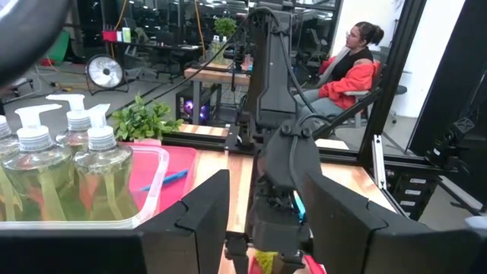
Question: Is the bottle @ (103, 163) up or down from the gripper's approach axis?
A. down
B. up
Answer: A

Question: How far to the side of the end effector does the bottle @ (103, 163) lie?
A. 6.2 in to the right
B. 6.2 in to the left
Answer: B

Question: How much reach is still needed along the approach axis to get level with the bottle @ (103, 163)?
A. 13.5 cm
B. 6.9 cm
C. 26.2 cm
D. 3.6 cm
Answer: A

